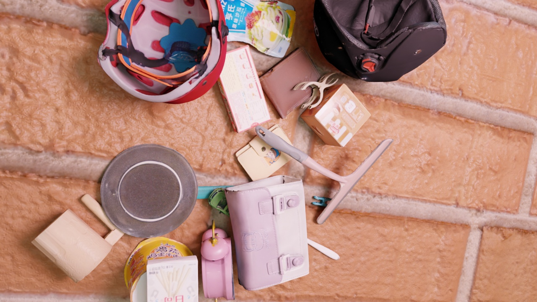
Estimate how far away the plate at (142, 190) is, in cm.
72.5
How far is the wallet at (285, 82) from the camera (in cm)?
80.2
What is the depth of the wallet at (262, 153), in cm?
80.3
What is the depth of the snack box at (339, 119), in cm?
81.2
